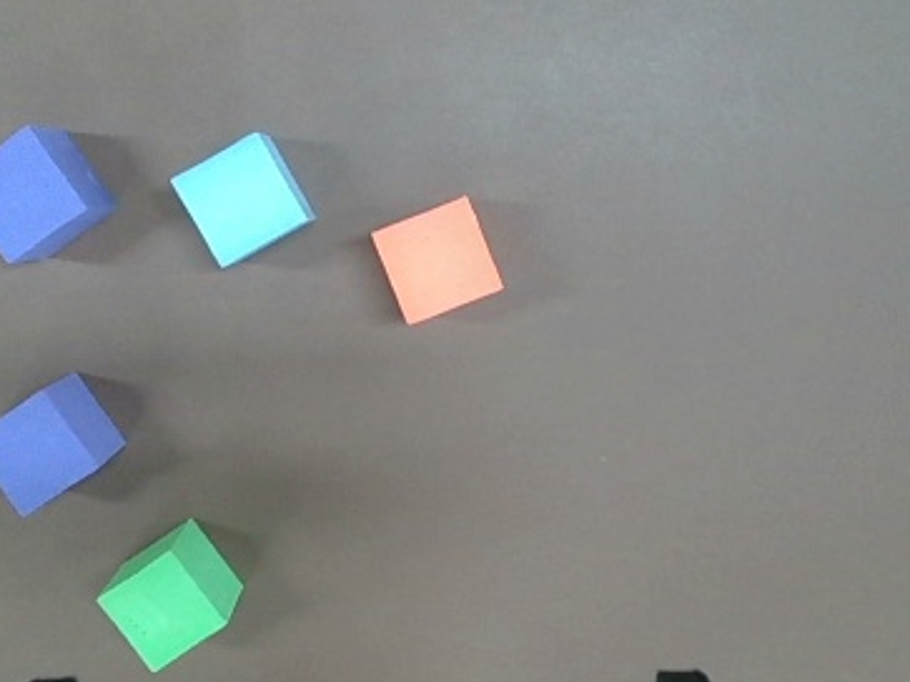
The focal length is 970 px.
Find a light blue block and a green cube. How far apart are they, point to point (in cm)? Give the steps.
Light blue block: pixel (241, 196), depth: about 57.6 cm
Green cube: pixel (169, 598), depth: about 61.3 cm
Difference in the image plane: about 25.4 cm
Depth difference = 61.3 - 57.6 = 3.7 cm
Distance = sqrt(difference in the image plane^2 + depth difference^2) = sqrt(25.4^2 + 3.7^2) = 25.7 cm
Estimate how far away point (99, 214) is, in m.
0.61
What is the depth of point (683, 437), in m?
0.66
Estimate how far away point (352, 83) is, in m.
0.62
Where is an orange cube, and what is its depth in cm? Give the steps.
Position in the image: (437, 259)
Opposite edges: (389, 280), (484, 242)
Size in pixels = sqrt((484 - 389)^2 + (280 - 242)^2) = 102 px
Physical size: about 6.1 cm
Depth = focal length * physical size / size in pixels = 970 * 6.1 / 102 = 58.0 cm
